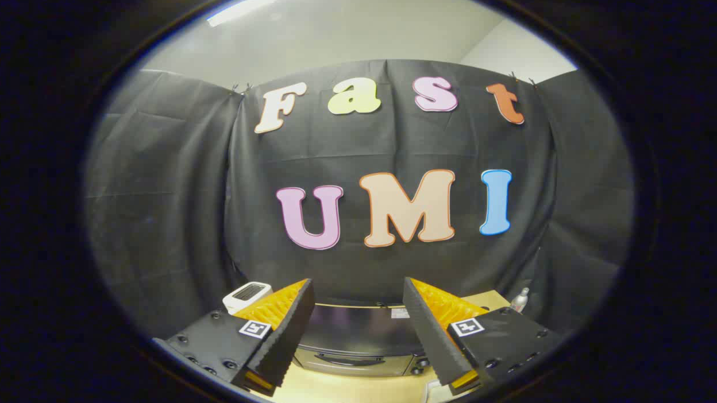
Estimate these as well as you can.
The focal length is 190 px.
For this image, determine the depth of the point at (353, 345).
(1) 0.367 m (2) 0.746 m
(1)
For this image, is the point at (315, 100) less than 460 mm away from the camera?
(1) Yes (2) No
(2)
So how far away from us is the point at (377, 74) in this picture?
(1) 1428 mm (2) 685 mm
(2)
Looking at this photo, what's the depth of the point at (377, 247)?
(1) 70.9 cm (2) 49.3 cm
(1)
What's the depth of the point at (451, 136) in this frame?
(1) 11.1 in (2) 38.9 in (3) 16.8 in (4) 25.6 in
(4)
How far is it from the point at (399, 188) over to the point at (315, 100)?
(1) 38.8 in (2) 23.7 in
(2)
